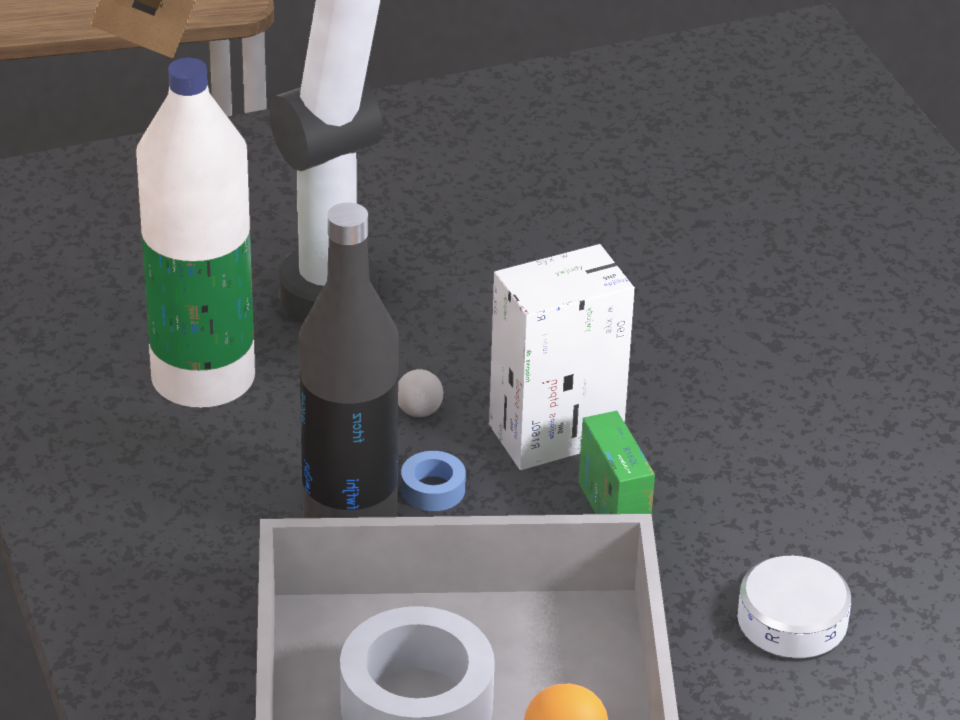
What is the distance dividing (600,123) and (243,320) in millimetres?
517

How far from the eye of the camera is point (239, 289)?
7.683 feet

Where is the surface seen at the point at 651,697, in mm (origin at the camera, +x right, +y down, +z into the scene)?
(127, 250, 2122)

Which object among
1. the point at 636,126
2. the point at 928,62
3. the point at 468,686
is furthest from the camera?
the point at 928,62

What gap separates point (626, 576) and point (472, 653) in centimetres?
17.2

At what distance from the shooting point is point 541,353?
2.27m

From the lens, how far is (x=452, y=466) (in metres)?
2.32

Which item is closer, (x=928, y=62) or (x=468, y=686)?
(x=468, y=686)

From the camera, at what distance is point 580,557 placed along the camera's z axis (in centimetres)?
221.2

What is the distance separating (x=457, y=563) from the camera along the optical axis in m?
2.21

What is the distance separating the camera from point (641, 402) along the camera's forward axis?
241.6cm

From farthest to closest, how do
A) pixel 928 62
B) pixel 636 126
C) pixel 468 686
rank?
pixel 928 62 > pixel 636 126 > pixel 468 686

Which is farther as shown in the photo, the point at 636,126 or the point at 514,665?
the point at 636,126

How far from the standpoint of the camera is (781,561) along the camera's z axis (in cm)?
221.9

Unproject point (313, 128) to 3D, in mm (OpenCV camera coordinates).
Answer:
(-137, -190, 2352)

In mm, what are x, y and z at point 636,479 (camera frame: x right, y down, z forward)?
(122, 93, 2236)

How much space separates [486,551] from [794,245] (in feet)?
1.77

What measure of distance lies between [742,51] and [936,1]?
1721 mm

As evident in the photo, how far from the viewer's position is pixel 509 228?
2.60 m

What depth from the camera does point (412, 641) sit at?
2146mm

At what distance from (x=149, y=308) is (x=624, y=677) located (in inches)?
20.29

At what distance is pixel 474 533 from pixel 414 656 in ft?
0.35
